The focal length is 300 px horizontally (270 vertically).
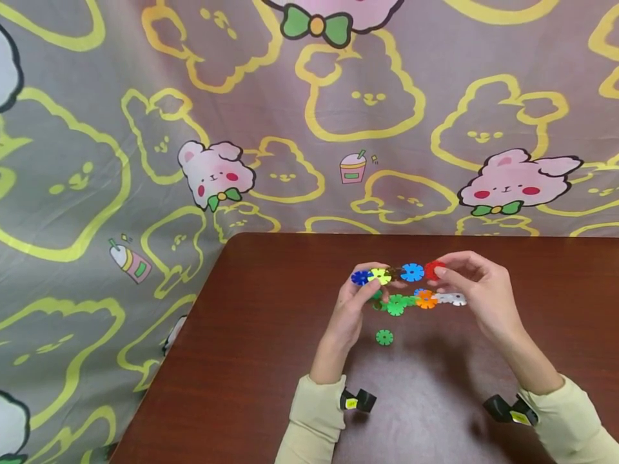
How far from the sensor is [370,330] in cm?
59.6

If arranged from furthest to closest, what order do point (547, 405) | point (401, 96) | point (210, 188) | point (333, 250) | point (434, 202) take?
1. point (333, 250)
2. point (210, 188)
3. point (434, 202)
4. point (401, 96)
5. point (547, 405)

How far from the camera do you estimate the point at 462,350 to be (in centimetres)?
53.7

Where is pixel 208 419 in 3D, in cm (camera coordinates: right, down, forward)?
(-17.0, 35.0, 53.1)

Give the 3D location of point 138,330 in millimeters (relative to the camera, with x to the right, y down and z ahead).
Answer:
(-287, 185, 543)

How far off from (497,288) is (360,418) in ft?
1.07

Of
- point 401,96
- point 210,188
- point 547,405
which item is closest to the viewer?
point 547,405

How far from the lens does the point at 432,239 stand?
75.9 centimetres

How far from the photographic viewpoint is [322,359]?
42.2 centimetres

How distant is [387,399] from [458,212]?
1.456ft

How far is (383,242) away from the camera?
0.79 metres

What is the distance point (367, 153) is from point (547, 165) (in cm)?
32.1

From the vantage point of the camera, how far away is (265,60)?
1.532ft

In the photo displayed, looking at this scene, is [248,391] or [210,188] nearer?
[248,391]

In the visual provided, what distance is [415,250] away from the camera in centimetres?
77.2

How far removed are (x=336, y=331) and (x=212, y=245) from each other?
0.47 m

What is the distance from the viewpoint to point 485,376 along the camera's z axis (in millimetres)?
496

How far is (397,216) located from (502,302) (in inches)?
15.73

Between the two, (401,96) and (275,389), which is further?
(275,389)

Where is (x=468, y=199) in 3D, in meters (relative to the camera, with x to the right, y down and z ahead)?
(0.336, -0.077, 0.614)

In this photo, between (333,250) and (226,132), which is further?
(333,250)

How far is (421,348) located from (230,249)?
54.5 cm

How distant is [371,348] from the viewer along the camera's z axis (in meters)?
0.57
